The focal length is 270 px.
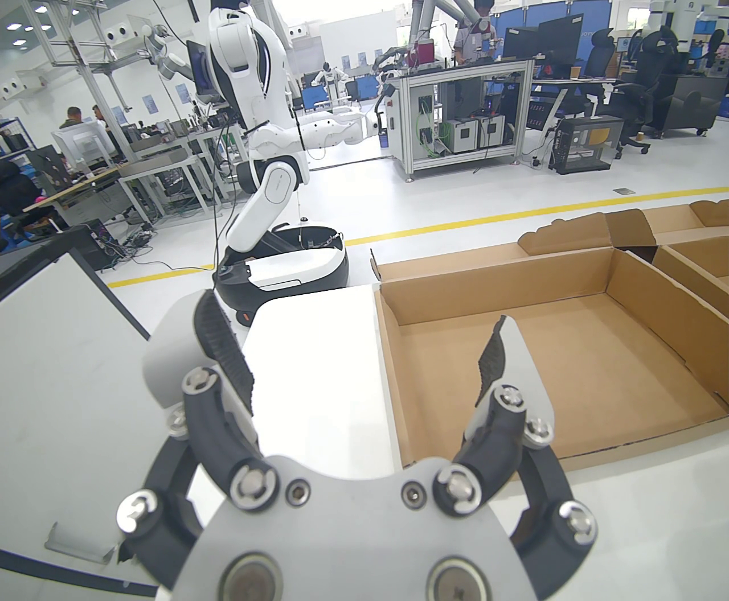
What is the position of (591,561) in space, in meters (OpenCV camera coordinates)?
(0.167, 0.182, 0.169)

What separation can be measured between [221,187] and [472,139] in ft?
9.767

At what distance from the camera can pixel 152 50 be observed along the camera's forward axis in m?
2.482

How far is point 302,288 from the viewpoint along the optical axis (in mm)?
1342

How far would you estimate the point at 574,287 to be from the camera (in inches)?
14.02

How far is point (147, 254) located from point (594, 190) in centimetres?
412.7

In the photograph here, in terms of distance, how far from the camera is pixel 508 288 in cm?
36.1

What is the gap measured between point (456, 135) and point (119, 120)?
450.8 centimetres

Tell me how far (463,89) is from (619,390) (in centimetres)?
354.1

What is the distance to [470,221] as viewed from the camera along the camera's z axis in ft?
6.744

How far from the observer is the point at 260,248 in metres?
1.460

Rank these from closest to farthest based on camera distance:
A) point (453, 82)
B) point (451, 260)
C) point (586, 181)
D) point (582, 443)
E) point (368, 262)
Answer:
1. point (582, 443)
2. point (451, 260)
3. point (368, 262)
4. point (586, 181)
5. point (453, 82)

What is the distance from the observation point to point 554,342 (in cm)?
31.4

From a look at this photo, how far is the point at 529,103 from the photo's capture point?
8.584 feet

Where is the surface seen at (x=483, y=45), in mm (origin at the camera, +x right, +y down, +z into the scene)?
(1303, -2643, 2595)

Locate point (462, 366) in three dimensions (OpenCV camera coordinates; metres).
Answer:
(0.123, 0.072, 0.312)

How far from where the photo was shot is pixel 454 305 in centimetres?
37.1

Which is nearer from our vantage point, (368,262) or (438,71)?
(368,262)

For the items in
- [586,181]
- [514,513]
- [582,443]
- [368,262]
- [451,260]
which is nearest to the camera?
[514,513]

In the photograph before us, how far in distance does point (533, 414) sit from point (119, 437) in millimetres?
571

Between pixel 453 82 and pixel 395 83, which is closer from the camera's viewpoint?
pixel 395 83

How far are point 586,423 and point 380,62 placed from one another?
14.746ft

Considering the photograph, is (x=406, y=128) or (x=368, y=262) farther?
(x=406, y=128)
